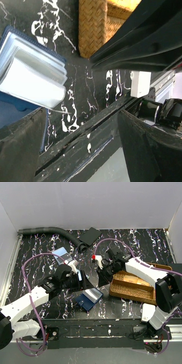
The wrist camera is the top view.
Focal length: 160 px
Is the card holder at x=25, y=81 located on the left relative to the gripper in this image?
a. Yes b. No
a
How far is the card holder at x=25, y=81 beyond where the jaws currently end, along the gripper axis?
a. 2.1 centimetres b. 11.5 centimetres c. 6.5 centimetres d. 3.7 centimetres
c
